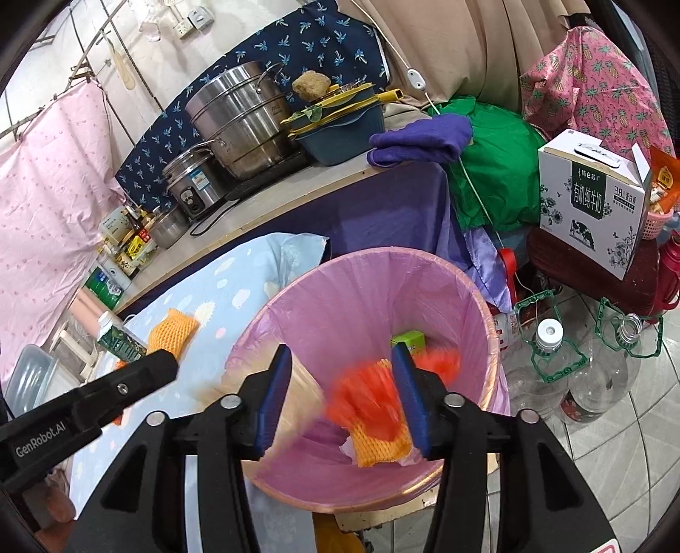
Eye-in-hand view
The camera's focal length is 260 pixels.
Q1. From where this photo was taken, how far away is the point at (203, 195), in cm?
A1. 79.8cm

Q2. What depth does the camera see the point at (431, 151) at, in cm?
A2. 37.6cm

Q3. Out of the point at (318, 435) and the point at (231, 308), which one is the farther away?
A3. the point at (231, 308)

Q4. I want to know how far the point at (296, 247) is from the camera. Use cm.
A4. 53.1cm

